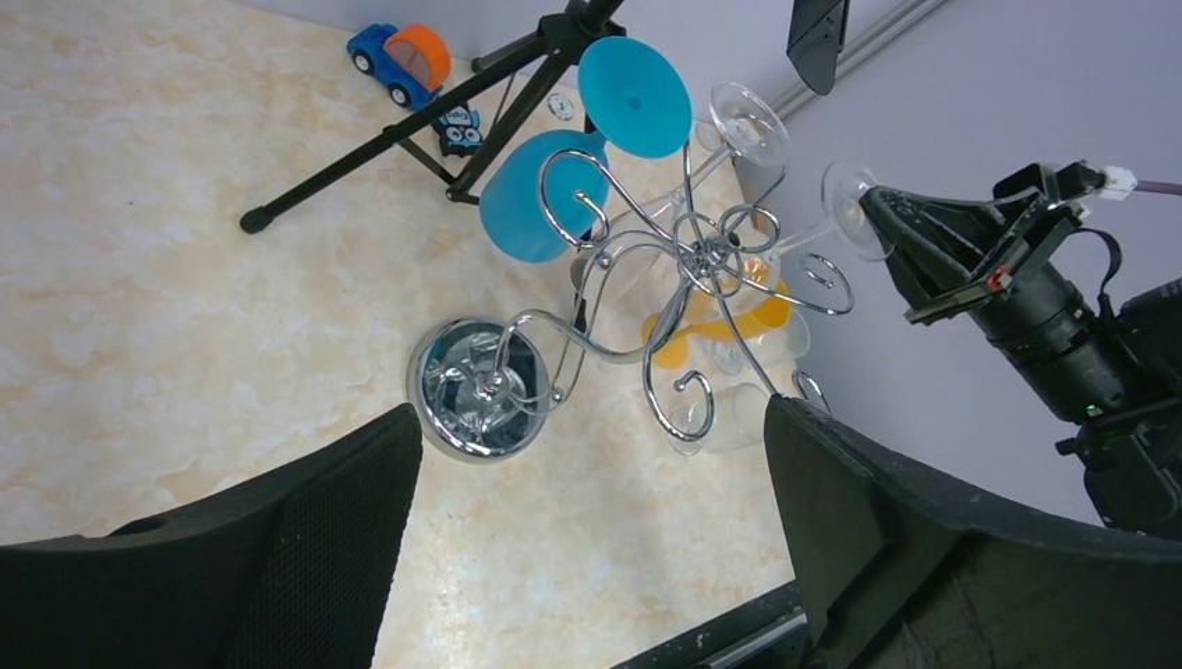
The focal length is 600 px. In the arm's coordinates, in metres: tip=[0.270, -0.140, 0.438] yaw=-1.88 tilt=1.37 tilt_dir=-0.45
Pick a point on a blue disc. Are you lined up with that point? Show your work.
Blue disc: at (633, 94)
Spot straight below the gripper: (292, 558)
Offset right in the image ~ 0.074 m
Offset up in the image ~ 0.224 m
Image right, in the arm's axes = (cos(yaw), sin(yaw)) = (cos(-1.88), sin(-1.88)) = (-0.304, -0.953)
Image up, in the arm's axes = (-sin(yaw), cos(yaw)) = (0.953, -0.304)
Move = offset right * image right + offset up * image up = 0.074 * (-0.304, -0.953) + 0.224 * (0.953, -0.304) = (0.191, -0.139) m
New position = tip + move = (0.270, -0.140) + (0.191, -0.139) = (0.461, -0.279) m
Distance to move = sqrt(0.191**2 + (-0.139)**2) = 0.236 m
Lined up (within 0.02 m)? 0.236 >= 0.02, so no
